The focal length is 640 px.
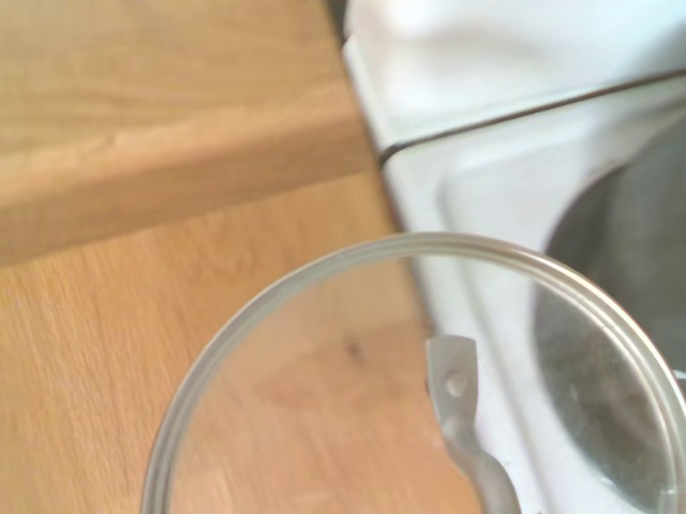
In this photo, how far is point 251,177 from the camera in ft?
1.007

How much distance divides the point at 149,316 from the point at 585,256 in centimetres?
20.9

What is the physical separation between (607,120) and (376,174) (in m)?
0.133

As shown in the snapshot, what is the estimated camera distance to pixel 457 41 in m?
0.262

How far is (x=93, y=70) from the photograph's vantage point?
0.306 metres

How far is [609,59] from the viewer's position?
308 millimetres

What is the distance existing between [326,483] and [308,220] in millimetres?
113

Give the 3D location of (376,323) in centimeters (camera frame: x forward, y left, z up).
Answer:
(28.5, -1.1, -2.8)

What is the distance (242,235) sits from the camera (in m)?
0.282

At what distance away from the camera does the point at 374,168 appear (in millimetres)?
316

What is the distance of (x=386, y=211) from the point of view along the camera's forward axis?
0.292 meters

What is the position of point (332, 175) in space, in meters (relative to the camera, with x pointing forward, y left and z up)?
(0.311, 0.009, 0.042)

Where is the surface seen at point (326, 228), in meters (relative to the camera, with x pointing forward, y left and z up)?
(0.287, 0.011, 0.014)

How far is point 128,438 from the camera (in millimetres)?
261

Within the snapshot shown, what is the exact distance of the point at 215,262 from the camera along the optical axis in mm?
279

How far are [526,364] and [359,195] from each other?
0.370ft

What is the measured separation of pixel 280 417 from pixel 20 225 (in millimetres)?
143

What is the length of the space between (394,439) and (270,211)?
113mm
